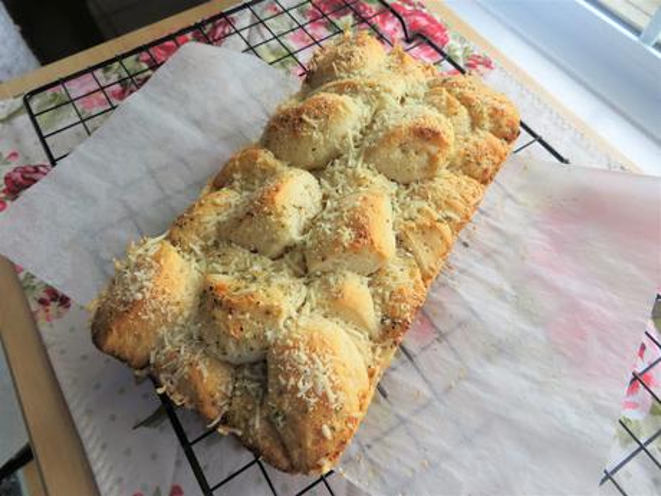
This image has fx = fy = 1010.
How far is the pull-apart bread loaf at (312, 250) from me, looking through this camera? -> Its depth is about 47.8 centimetres.
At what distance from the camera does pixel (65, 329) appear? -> 53.7 centimetres.
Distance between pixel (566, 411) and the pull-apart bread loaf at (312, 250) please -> Around 14.9 centimetres, point to point.
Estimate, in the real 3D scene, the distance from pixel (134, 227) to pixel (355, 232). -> Around 15.0 centimetres.
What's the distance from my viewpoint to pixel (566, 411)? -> Roughly 49.8 centimetres.
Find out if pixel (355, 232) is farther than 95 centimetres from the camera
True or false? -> false
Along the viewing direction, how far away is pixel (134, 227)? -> 56.5 centimetres from the camera.
